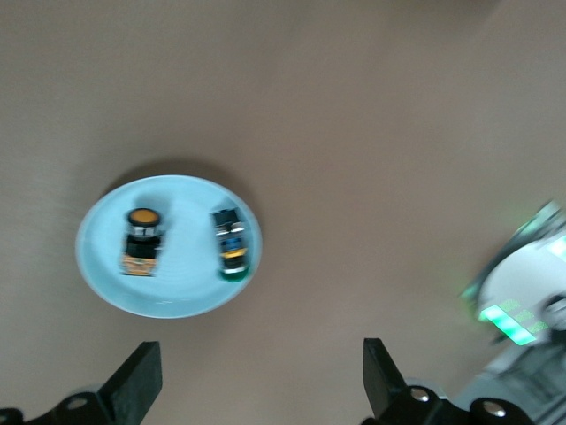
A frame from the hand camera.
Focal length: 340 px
Operator: What's the range from the camera to pixel (15, 123)? A rough figure will do. Reply in plain English.
Robot: In camera coordinates, pixel (15, 123) has a depth of 0.29 m.
Operator: Range to the spot located at (142, 238)? A rough figure will do. Reply in plain English.
Robot: Relative to the camera, the spot located at (142, 238) sits at a depth of 0.34 m.
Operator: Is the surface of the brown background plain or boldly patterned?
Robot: Plain
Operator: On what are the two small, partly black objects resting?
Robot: On the light blue plate
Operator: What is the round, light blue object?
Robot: A plate
Operator: Estimate how far from the lens the light blue dish located at (167, 246) is. A rough figure will do. Reply in plain English.
Robot: The light blue dish located at (167, 246) appears at a camera distance of 0.38 m.
Operator: Which one is more in the foreground, the spot located at (232, 244) or pixel (535, 289)? Reply in plain English.
Robot: Weighing the spot located at (232, 244) against pixel (535, 289) for camera distance, the nearer is the spot located at (232, 244).
